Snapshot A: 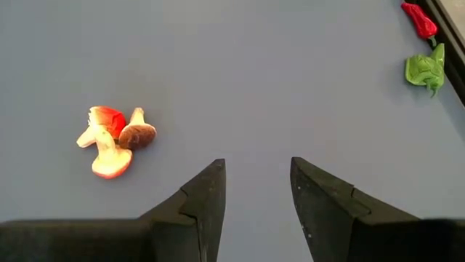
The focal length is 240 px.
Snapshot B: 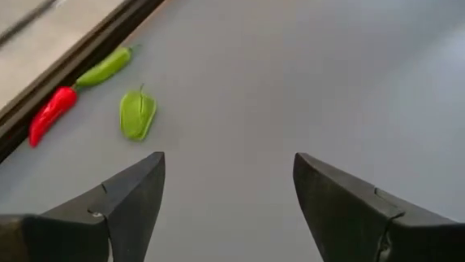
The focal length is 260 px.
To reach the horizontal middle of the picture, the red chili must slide right.
